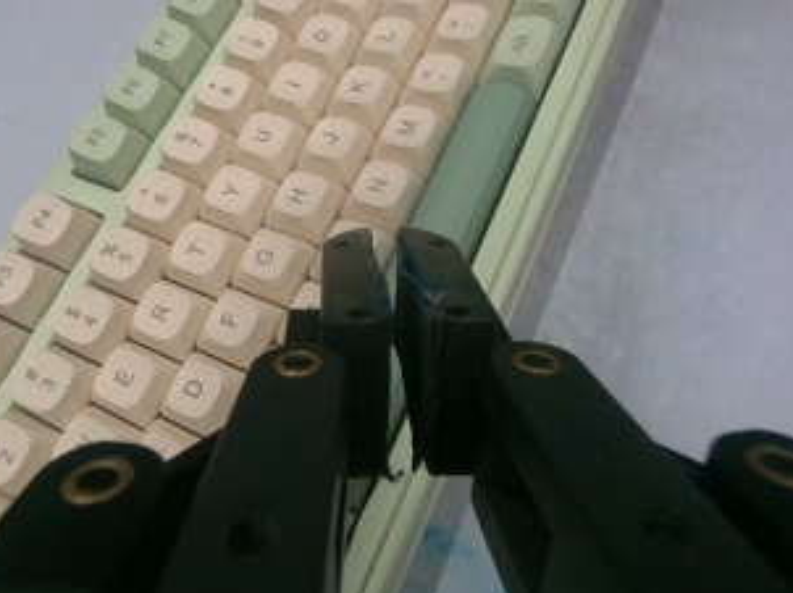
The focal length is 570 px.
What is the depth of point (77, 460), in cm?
6.4
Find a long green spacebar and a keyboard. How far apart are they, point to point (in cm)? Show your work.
Long green spacebar: pixel (460, 198), depth ≈ 14.2 cm
Keyboard: pixel (298, 122), depth ≈ 16.4 cm
Difference in the image plane ≈ 5.0 cm
Depth difference = 16.4 - 14.2 = 2.2 cm
Distance = √(difference in the image plane² + depth difference²) = √(5.0² + 2.2²) = 5.5 cm
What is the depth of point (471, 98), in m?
0.156
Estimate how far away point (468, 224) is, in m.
0.140
